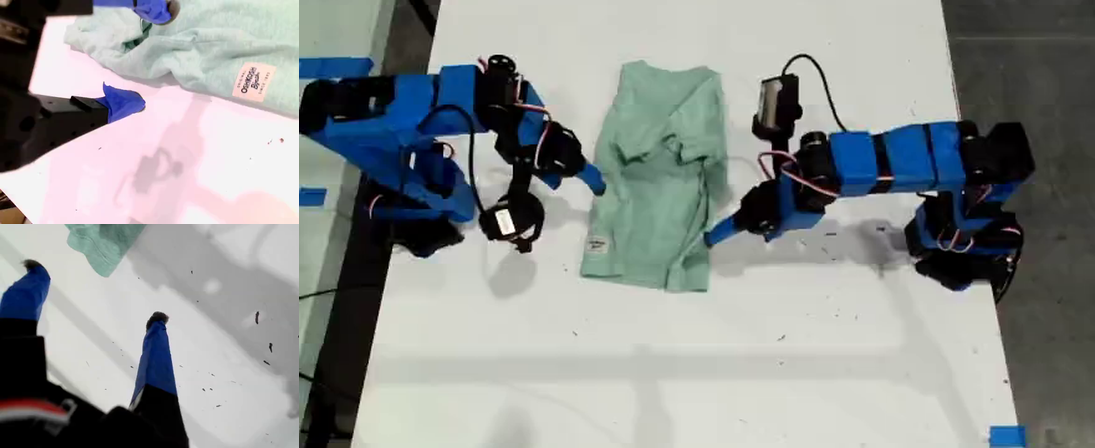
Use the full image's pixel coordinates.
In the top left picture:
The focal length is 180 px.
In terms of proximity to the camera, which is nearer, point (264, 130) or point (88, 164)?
point (264, 130)

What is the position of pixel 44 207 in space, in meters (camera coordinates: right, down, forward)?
(-0.151, 0.132, 0.257)

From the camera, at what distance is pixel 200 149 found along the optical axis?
0.159 meters

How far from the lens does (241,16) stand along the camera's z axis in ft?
0.443

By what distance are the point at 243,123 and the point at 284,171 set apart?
0.138 ft

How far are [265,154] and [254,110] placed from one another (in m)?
0.033

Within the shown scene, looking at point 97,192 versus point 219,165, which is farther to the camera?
point 97,192

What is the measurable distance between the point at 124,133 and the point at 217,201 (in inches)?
4.34

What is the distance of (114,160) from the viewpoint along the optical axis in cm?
20.5

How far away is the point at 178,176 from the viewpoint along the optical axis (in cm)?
16.6

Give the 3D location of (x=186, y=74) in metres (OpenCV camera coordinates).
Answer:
(0.029, -0.034, 0.153)

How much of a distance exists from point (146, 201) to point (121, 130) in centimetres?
7.6

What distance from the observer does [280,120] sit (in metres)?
0.131

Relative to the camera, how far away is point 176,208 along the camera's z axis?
0.535 ft

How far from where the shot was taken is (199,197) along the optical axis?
15.4 cm

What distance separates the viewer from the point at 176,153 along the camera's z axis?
169 millimetres
